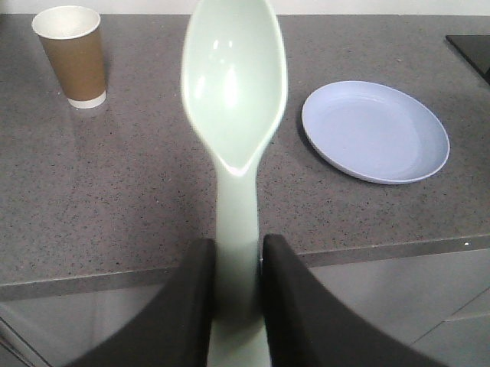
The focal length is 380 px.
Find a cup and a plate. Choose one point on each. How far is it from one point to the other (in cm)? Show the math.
Cup: at (66, 30), depth ≈ 57.1 cm
Plate: at (373, 131), depth ≈ 62.0 cm
Gap across the image ≈ 50.2 cm
Depth gap = 62.0 − 57.1 = 4.9 cm
Straight-line distance = √(gap across the image² + depth gap²) = √(50.2² + 4.9²) = 50.4 cm
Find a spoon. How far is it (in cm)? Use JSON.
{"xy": [233, 59], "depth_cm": 13.9}
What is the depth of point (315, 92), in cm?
63.5
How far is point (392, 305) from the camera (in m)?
0.691
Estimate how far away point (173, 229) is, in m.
0.475
